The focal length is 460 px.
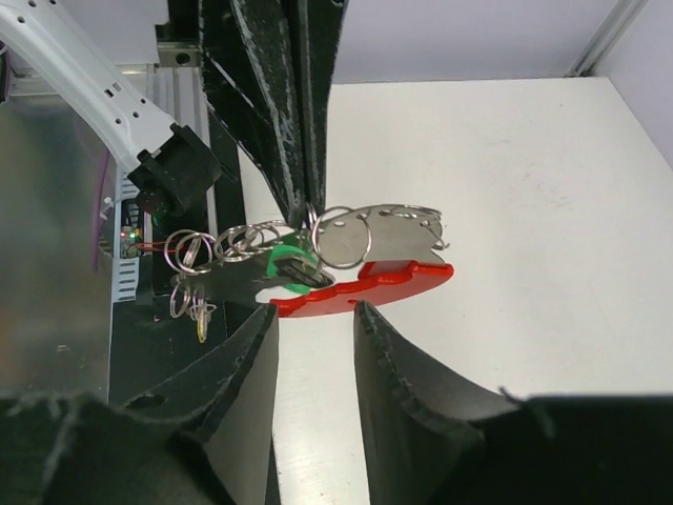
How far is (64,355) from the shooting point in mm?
481

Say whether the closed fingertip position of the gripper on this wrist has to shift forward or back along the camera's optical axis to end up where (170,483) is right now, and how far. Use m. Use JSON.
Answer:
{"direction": "back", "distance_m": 0.101}

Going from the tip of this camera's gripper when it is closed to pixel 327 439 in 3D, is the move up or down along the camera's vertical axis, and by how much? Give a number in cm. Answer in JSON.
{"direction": "down", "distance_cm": 17.8}

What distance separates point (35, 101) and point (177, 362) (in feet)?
1.517

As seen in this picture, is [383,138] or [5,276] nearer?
[5,276]

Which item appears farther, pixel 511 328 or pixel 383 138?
pixel 383 138

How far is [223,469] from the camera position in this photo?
5.7 centimetres

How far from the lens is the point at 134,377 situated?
478mm

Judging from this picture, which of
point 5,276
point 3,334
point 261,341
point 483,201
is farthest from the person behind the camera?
point 483,201

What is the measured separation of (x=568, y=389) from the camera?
54.3 centimetres

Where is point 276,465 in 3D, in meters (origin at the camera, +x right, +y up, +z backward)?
(-0.062, -0.218, -0.458)

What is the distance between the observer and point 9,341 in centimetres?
47.9

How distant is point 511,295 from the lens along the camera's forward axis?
59.6 centimetres

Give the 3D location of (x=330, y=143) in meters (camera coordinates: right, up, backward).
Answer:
(-0.009, 0.163, -0.684)

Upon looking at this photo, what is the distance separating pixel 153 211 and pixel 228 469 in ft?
1.553

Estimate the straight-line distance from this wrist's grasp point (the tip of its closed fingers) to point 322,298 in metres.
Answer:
0.032

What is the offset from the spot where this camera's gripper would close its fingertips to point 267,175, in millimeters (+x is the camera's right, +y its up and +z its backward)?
(-21, 50, -35)

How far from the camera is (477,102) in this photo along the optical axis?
0.775 meters

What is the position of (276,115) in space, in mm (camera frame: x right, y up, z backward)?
(-21, 48, -158)

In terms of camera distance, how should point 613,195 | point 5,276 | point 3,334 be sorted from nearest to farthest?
point 3,334 → point 5,276 → point 613,195

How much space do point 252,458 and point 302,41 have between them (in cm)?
13.1

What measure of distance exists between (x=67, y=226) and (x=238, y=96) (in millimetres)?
475

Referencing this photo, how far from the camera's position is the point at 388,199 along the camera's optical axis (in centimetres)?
64.6

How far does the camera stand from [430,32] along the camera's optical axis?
77.6 centimetres

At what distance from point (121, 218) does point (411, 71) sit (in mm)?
570

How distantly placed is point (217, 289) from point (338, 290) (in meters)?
0.062

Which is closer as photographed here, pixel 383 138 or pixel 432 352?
pixel 432 352
